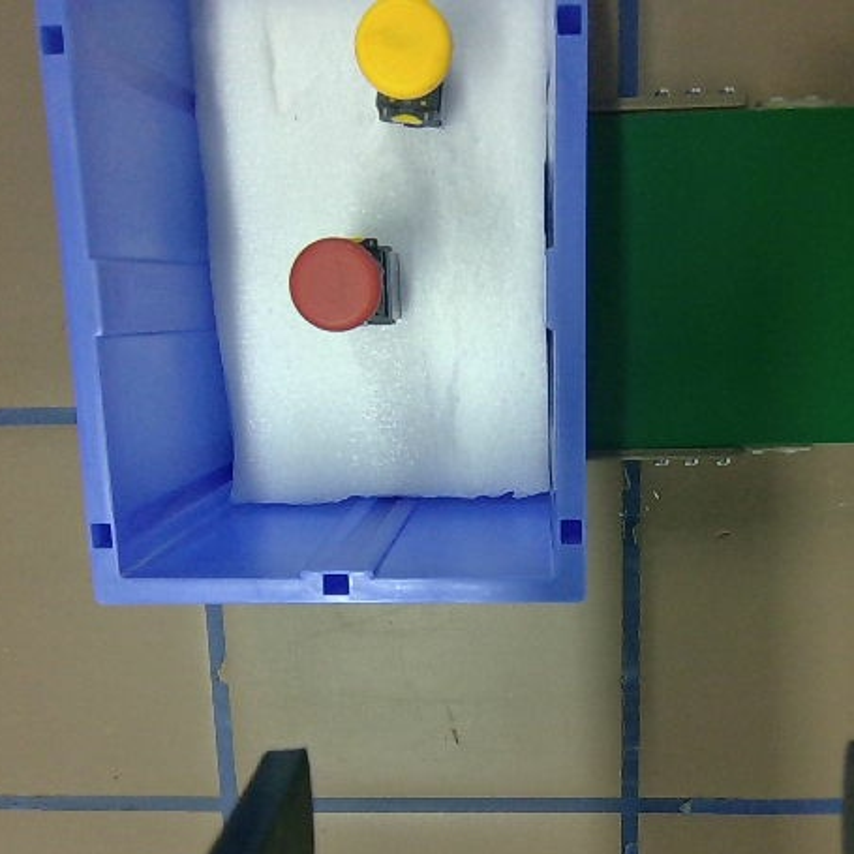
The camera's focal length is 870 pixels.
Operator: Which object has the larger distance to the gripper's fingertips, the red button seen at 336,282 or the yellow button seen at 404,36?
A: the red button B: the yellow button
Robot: B
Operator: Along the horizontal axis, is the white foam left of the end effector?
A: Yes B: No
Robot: A
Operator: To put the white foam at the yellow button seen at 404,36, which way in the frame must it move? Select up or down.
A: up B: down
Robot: A
